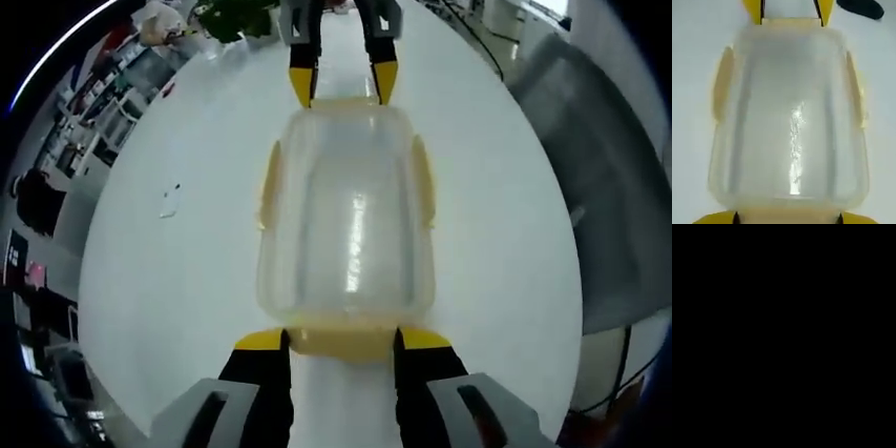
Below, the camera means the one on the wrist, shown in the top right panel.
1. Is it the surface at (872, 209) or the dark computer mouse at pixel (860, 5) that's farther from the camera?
the dark computer mouse at pixel (860, 5)
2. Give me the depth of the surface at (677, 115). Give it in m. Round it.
0.23 m
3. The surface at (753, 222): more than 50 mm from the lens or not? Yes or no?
yes
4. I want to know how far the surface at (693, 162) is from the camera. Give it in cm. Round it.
20 cm
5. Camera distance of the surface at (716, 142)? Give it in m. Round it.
0.20 m
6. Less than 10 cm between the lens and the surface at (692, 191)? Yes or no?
no
